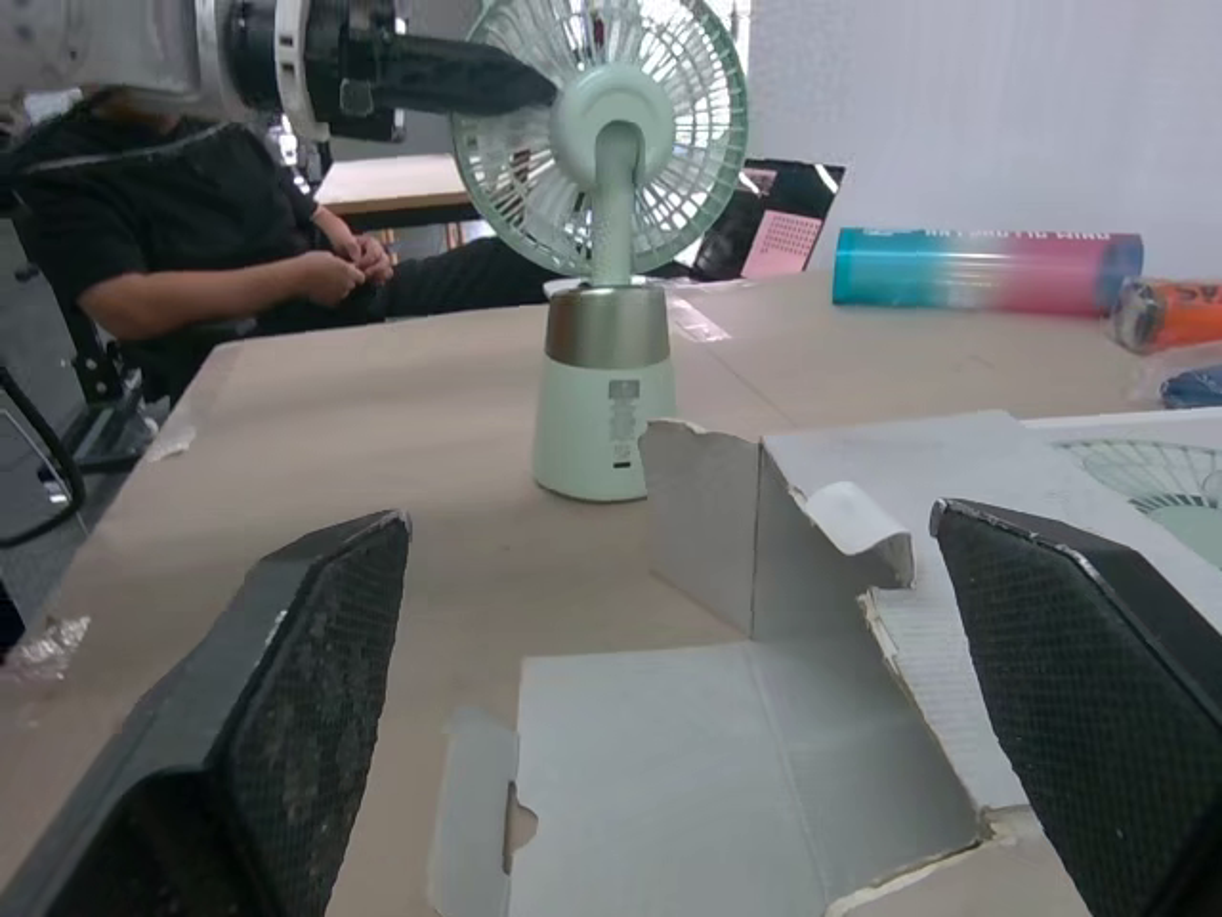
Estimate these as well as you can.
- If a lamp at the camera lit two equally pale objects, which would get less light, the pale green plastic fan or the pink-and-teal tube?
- The pink-and-teal tube
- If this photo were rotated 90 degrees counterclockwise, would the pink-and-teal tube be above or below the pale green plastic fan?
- Above
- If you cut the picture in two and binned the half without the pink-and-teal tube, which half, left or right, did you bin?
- Left
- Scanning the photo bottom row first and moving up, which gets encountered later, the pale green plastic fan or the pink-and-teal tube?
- The pale green plastic fan
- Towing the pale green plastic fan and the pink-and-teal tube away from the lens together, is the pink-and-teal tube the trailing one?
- No
